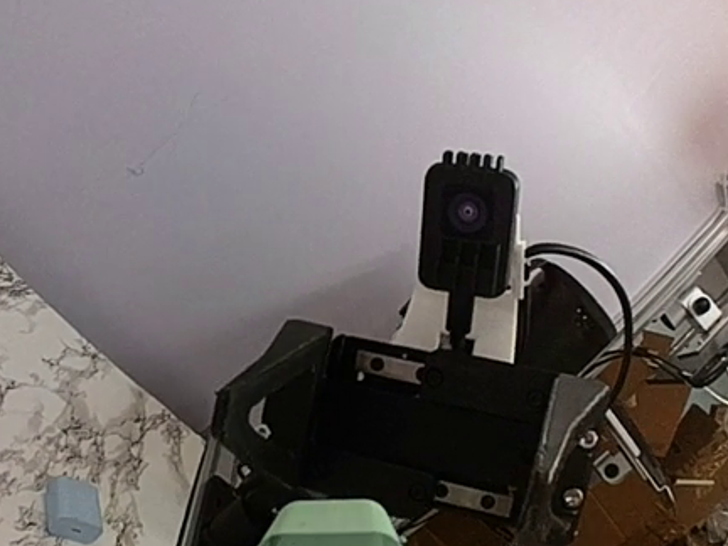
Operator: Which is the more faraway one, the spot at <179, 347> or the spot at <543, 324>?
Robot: spot at <179, 347>
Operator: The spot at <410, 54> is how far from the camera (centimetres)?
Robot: 61.5
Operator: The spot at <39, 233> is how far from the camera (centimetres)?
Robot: 61.1
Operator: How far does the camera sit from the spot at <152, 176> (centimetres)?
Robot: 61.5
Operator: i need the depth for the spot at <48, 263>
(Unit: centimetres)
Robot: 62.0
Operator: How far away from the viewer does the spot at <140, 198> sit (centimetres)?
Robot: 61.9
